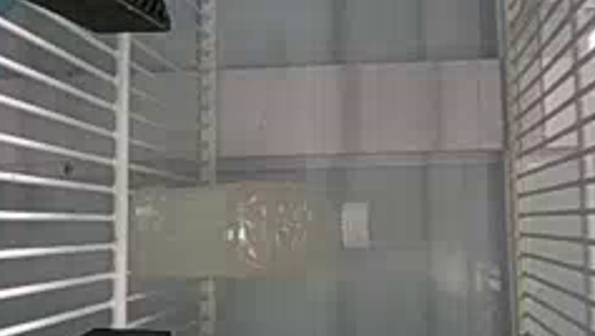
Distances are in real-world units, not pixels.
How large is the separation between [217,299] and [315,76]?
227 millimetres

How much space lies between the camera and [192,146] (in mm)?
518

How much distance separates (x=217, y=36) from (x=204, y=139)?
4.13 inches

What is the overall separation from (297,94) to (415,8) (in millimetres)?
141

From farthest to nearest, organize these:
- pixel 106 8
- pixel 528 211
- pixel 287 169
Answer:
pixel 287 169, pixel 528 211, pixel 106 8

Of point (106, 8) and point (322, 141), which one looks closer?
point (106, 8)

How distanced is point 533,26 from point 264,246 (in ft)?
0.911

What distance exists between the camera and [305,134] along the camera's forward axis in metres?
0.505

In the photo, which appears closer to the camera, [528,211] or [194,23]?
[528,211]

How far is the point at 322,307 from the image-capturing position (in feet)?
1.669

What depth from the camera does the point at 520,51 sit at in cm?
43.1

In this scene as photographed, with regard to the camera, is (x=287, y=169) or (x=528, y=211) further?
(x=287, y=169)

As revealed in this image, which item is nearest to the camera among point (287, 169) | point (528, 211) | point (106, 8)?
point (106, 8)

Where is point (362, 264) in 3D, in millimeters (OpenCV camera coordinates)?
(62, 91, 506)

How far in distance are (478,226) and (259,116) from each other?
227 mm

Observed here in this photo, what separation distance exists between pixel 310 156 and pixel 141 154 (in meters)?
0.150

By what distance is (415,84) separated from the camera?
489 millimetres

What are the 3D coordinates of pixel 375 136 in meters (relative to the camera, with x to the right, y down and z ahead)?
(0.072, -0.028, 0.492)

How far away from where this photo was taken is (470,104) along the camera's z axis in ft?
1.565

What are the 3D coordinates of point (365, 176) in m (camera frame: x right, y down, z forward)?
(0.064, 0.008, 0.507)

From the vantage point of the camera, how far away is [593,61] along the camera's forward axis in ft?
1.494

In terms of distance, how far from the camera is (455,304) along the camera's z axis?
48.9cm

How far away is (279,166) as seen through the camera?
0.514 metres
